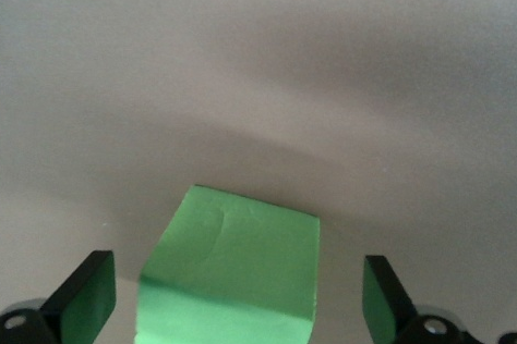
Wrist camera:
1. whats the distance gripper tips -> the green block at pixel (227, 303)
2.6 centimetres
